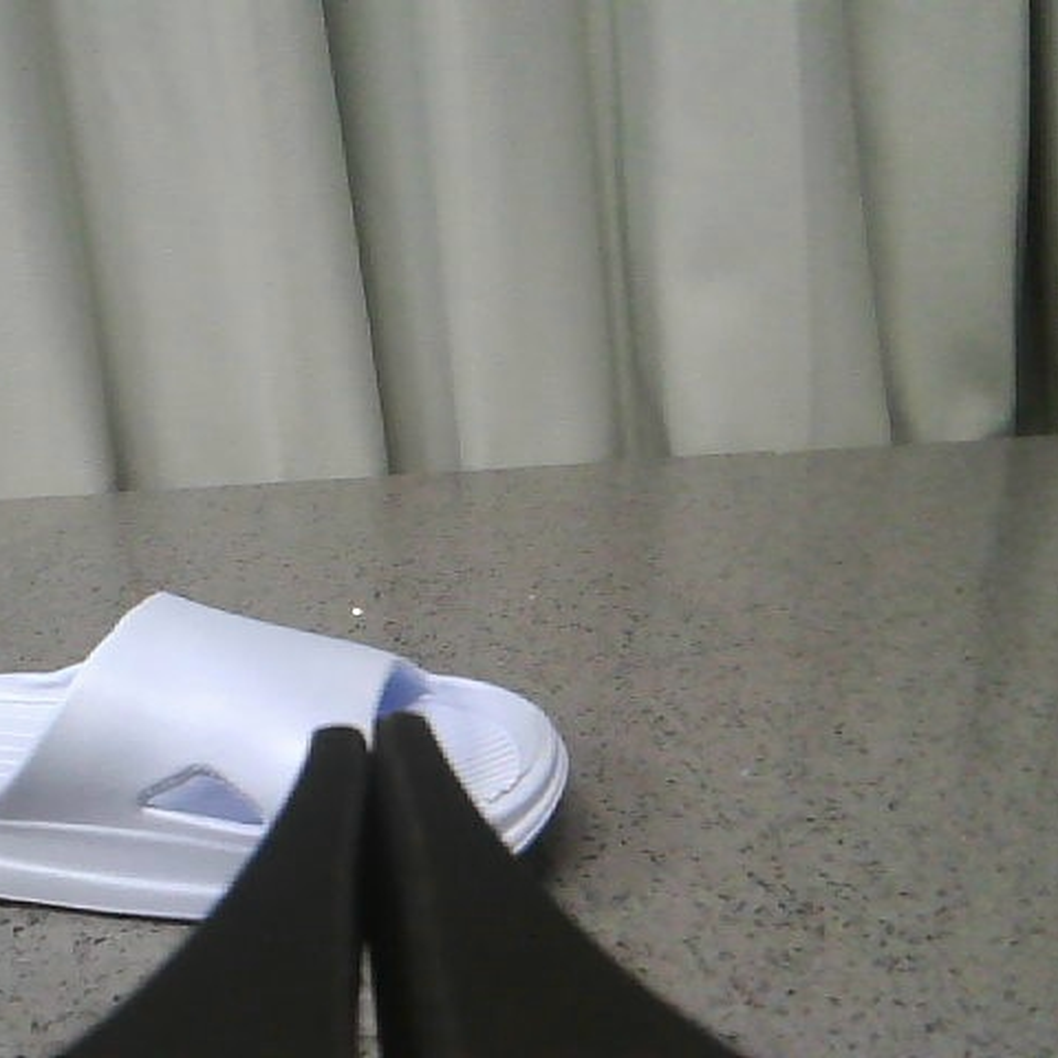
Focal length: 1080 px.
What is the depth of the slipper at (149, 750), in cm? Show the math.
Physical span ≈ 8.6 cm
Edges: (129, 912), (169, 595)
Apparent span = √((169 - 129)² + (912 - 595)²) = 320 px
Depth = focal length × physical span / apparent span = 1080 × 8.6 / 320 = 29.0 cm
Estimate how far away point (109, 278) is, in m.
0.64
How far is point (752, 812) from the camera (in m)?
0.30
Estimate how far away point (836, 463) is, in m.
0.60
